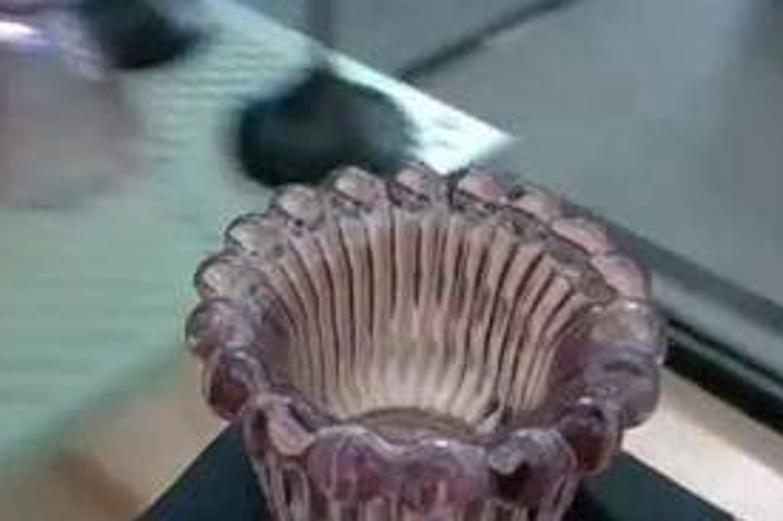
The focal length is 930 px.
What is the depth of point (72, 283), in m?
0.282
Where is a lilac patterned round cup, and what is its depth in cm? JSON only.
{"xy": [425, 323], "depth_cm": 10.1}
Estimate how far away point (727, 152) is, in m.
2.103
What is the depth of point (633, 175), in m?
2.034
